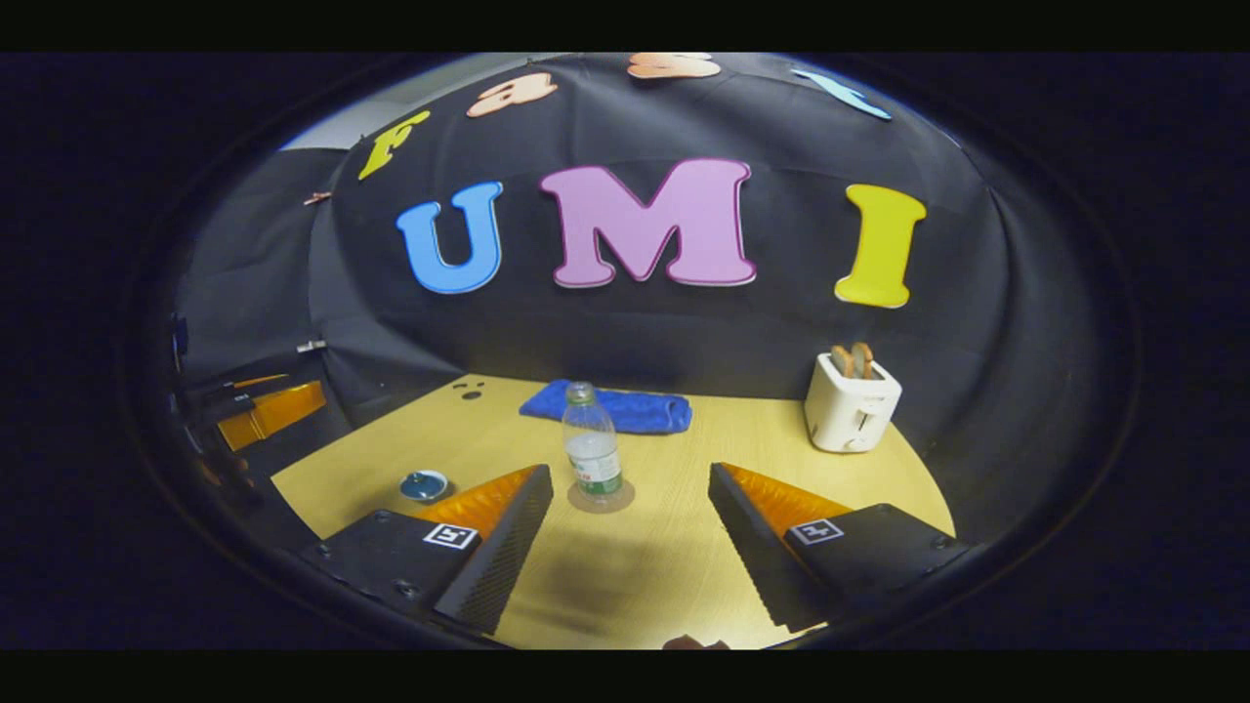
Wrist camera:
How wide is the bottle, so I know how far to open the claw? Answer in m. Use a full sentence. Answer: For the bottle, the width is 0.059 meters.
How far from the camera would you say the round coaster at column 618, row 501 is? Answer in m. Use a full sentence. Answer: Along the camera's viewing axis, the round coaster at column 618, row 501 is 0.403 meters out.
